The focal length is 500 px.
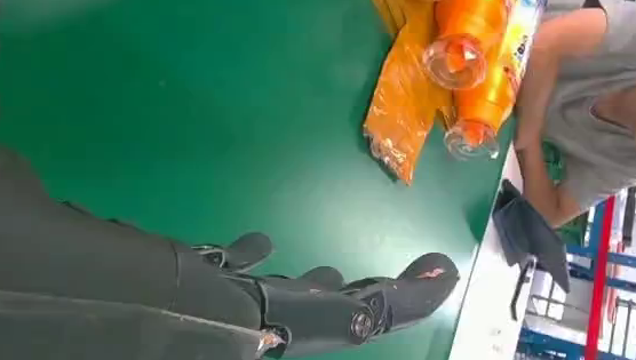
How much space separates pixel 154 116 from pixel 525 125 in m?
0.837

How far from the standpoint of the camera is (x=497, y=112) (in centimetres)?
55.3

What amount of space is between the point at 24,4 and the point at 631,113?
0.921m

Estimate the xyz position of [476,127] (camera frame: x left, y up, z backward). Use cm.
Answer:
(-18.3, 6.1, -56.1)

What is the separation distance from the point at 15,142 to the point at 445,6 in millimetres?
411

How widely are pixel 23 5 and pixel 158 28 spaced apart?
0.215 feet

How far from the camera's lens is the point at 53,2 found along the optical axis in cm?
20.5

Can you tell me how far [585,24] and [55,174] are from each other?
0.853 m

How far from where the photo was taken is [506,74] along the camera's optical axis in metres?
0.556

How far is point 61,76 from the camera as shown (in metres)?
0.214

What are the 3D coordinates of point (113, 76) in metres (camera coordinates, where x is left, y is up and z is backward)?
(0.097, 0.050, -0.234)

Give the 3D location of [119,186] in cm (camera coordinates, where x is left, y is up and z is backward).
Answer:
(9.8, -0.3, -24.7)

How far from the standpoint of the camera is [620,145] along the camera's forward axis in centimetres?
90.5

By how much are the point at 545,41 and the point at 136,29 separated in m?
0.786

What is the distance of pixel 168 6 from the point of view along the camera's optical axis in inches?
9.92

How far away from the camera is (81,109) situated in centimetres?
22.4

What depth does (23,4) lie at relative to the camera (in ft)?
0.644

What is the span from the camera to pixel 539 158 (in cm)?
98.5
